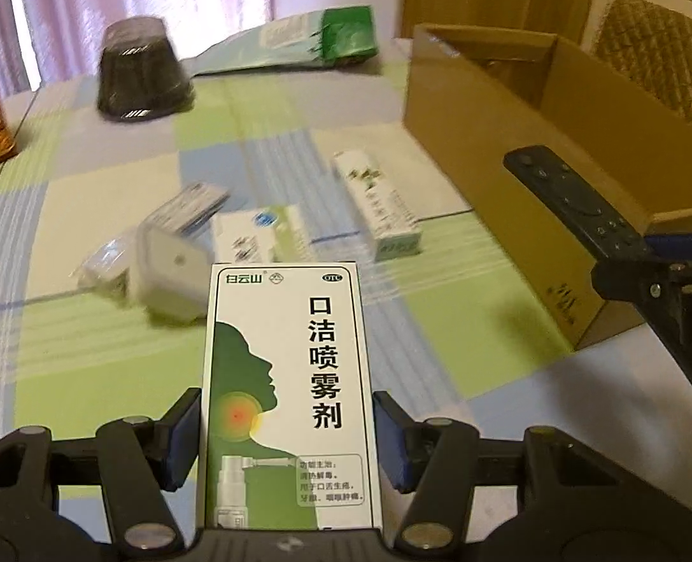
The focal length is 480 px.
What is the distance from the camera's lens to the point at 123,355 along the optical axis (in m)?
0.29

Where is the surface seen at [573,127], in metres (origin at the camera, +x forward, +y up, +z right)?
(0.522, 0.188, 0.288)

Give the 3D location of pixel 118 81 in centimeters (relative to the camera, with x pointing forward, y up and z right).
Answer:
(47.7, 23.8, -26.2)

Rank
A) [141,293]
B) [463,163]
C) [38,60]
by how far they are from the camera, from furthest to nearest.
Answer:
[38,60]
[463,163]
[141,293]

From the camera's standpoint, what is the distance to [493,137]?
370 mm

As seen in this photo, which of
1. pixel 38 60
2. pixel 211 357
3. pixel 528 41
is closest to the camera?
pixel 211 357

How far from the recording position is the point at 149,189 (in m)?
0.42

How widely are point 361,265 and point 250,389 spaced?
0.790ft

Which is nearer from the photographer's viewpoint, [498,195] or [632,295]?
[632,295]

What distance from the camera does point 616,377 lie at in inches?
12.49

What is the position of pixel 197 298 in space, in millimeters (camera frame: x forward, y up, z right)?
(303, -11, -98)

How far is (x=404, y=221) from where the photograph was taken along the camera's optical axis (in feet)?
1.23

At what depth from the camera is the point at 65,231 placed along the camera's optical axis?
0.37m

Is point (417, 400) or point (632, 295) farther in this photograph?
point (417, 400)

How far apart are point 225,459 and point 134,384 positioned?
0.603 ft

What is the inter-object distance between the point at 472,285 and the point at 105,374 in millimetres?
280

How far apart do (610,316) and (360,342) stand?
0.795 ft

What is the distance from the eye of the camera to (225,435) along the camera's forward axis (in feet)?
0.43

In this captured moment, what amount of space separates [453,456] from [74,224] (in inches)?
15.76

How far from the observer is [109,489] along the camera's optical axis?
68 millimetres

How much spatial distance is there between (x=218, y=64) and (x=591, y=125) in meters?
0.50

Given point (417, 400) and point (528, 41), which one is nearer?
point (417, 400)

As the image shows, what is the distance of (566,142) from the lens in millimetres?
292
